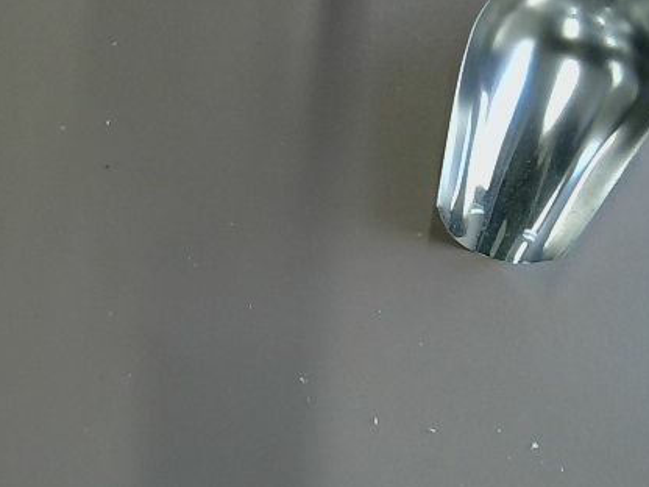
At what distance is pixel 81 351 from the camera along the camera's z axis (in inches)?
15.03

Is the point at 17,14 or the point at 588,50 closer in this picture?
the point at 588,50

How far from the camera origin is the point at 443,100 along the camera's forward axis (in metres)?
0.371

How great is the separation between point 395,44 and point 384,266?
0.116 metres

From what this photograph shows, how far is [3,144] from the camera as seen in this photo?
388 millimetres

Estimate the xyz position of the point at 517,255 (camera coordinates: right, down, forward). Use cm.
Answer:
(9.4, 0.6, 34.8)

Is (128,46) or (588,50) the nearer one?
(588,50)

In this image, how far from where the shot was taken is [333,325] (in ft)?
1.220

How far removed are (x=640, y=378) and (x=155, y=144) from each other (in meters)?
0.276

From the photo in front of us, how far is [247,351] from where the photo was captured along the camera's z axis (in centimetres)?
37.5

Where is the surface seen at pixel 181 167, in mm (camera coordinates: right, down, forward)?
(-75, -40, 380)

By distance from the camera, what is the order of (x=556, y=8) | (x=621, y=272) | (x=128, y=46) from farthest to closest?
1. (x=128, y=46)
2. (x=621, y=272)
3. (x=556, y=8)

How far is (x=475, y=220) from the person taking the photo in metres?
0.353

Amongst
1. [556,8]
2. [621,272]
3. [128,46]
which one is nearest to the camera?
[556,8]

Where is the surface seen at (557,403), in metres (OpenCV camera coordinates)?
(0.117, 0.080, 0.362)

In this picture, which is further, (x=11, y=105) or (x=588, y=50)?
(x=11, y=105)

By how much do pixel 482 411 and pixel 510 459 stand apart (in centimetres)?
2.7

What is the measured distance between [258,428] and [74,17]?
238 mm

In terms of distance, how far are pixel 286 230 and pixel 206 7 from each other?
0.127m

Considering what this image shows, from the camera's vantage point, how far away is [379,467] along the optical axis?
1.208 feet

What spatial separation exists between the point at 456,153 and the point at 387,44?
0.243ft

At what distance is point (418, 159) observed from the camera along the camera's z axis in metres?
0.371

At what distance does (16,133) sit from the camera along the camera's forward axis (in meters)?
0.388
